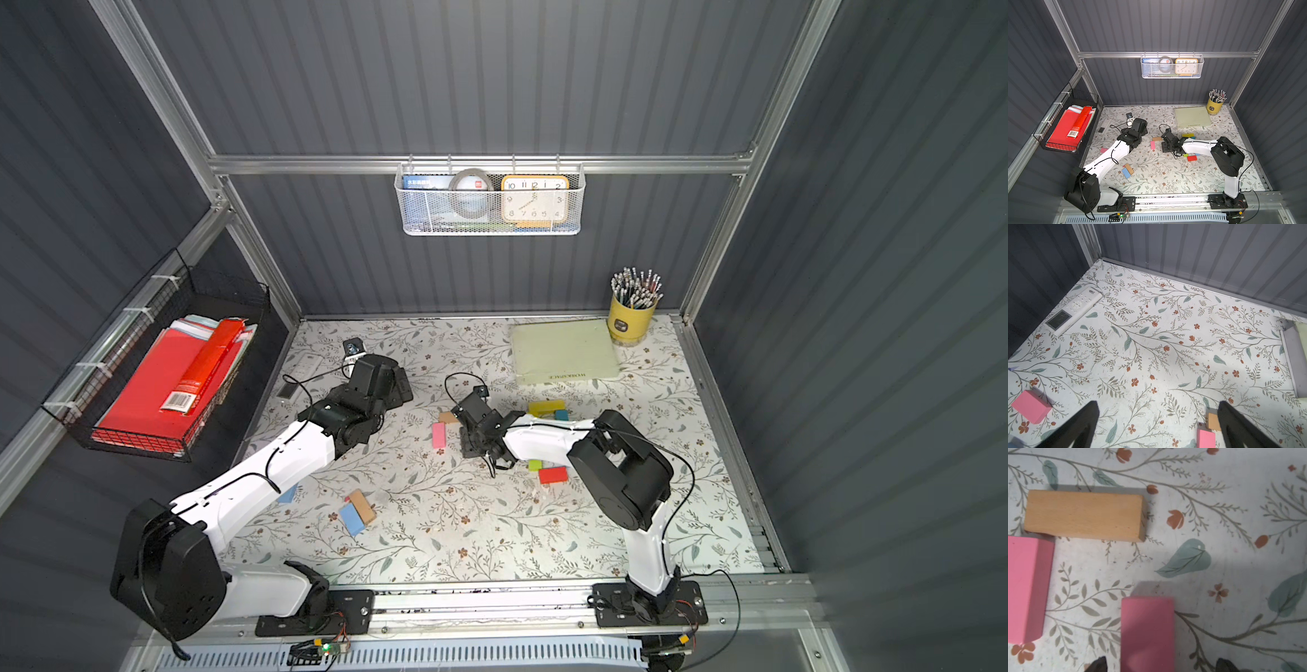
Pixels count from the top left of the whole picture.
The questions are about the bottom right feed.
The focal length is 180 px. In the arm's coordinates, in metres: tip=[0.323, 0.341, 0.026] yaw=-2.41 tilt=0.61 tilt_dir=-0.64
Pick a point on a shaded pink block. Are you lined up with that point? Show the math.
Shaded pink block: pixel (1147, 631)
Where the gripper would land if it went straight down: (1164, 670)
Gap right in the picture ≈ -0.009 m
Gap up in the picture ≈ 0.019 m
Picture right, in the arm's axes = (cos(yaw), sin(yaw)) = (cos(-2.41), sin(-2.41)) = (-0.744, -0.668)
Picture up, in the arm's axes = (-sin(yaw), cos(yaw)) = (0.668, -0.744)
Move = gap right × picture right + gap up × picture up = -0.009 × (-0.744, -0.668) + 0.019 × (0.668, -0.744) = (0.019, -0.008) m
New position = tip + move = (0.323, 0.341) + (0.019, -0.008) = (0.342, 0.333) m
Length of the move = √(0.019² + (-0.008)²) = 0.021 m
Lined up (within 0.02 m)? 0.021 ≥ 0.02, so no
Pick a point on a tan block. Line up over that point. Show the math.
Tan block: pixel (1083, 516)
Where the gripper would land if it went straight down: (1164, 670)
Gap right in the picture ≈ -0.049 m
Gap up in the picture ≈ 0.079 m
Picture right, in the arm's axes = (cos(yaw), sin(yaw)) = (cos(-2.41), sin(-2.41)) = (-0.744, -0.668)
Picture up, in the arm's axes = (-sin(yaw), cos(yaw)) = (0.668, -0.744)
Move = gap right × picture right + gap up × picture up = -0.049 × (-0.744, -0.668) + 0.079 × (0.668, -0.744) = (0.089, -0.026) m
New position = tip + move = (0.323, 0.341) + (0.089, -0.026) = (0.412, 0.315) m
Length of the move = √(0.089² + (-0.026)²) = 0.093 m
Lined up before the move (within 0.02 m)? 0.093 ≥ 0.02, so no
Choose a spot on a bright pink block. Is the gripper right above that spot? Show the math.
Bright pink block: pixel (1018, 588)
Where the gripper would land if it went straight down: (1164, 670)
Gap right in the picture ≈ -0.088 m
Gap up in the picture ≈ 0.039 m
Picture right, in the arm's axes = (cos(yaw), sin(yaw)) = (cos(-2.41), sin(-2.41)) = (-0.744, -0.668)
Picture up, in the arm's axes = (-sin(yaw), cos(yaw)) = (0.668, -0.744)
Move = gap right × picture right + gap up × picture up = -0.088 × (-0.744, -0.668) + 0.039 × (0.668, -0.744) = (0.092, 0.030) m
New position = tip + move = (0.323, 0.341) + (0.092, 0.030) = (0.415, 0.371) m
Length of the move = √(0.092² + 0.030²) = 0.097 m
Lined up (within 0.02 m)? 0.097 ≥ 0.02, so no
